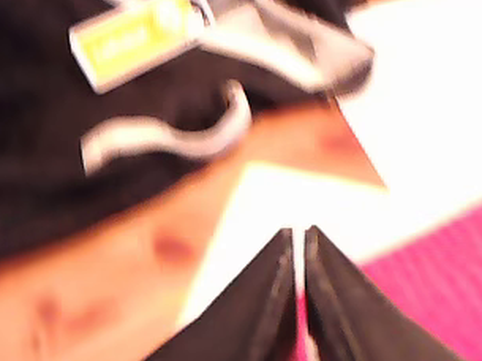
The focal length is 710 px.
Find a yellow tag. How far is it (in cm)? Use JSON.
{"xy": [117, 45], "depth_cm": 47.2}
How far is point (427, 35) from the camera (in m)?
0.519
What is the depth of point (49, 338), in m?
0.337
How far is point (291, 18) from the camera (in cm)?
49.9
